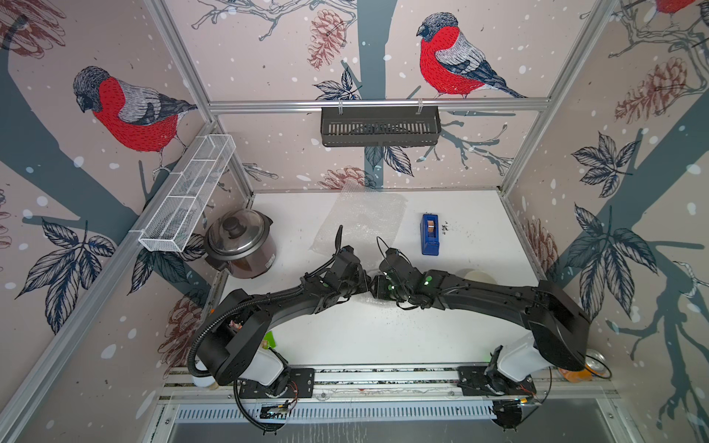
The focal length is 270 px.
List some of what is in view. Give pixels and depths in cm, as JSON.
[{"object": "blue tape dispenser", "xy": [429, 224], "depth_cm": 102.5}, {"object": "steel rice cooker", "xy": [241, 240], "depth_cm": 85.8}, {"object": "black hanging wire basket", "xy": [349, 128], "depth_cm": 108.6}, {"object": "small circuit board", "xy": [278, 411], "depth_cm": 71.8}, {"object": "aluminium mounting rail", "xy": [350, 383], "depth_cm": 76.1}]
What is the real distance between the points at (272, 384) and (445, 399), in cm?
45.9
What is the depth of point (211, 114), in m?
0.954
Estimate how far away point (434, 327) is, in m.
0.854
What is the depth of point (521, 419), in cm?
69.7
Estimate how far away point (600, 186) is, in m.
0.731
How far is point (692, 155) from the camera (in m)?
0.513
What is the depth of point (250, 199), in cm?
126.3
